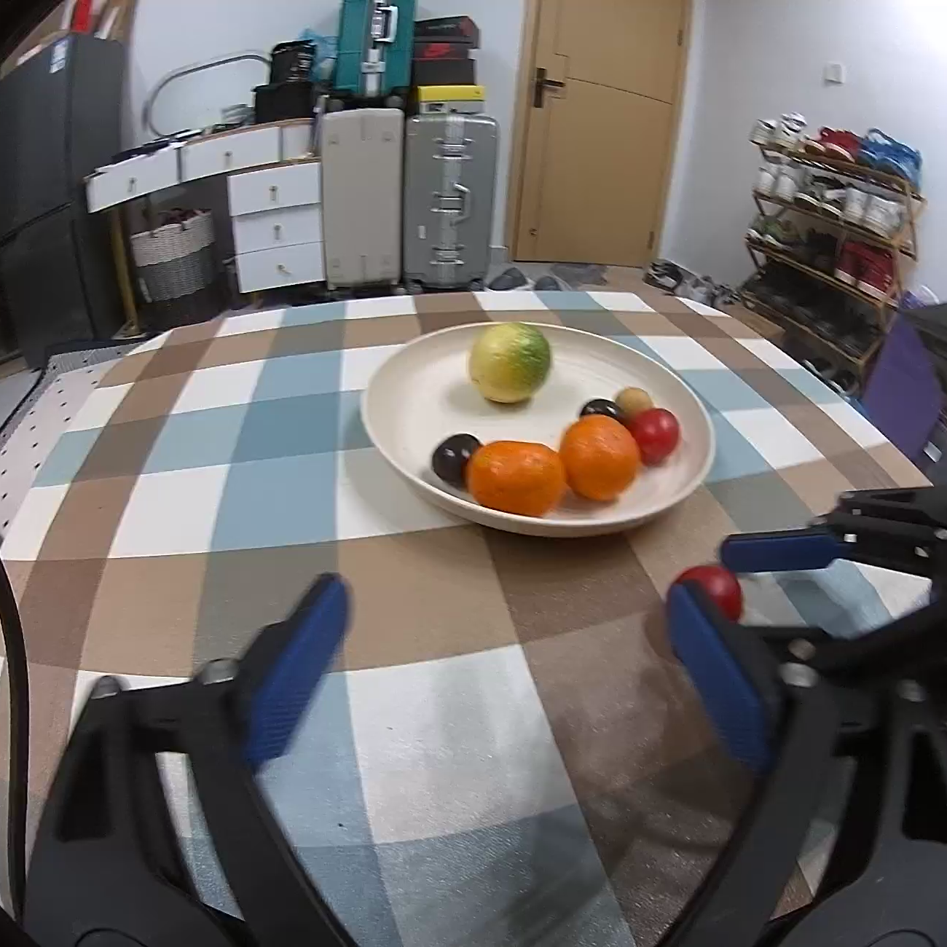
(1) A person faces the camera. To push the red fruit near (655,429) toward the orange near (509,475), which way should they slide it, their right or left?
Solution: right
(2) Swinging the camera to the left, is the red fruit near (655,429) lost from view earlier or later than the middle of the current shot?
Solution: earlier
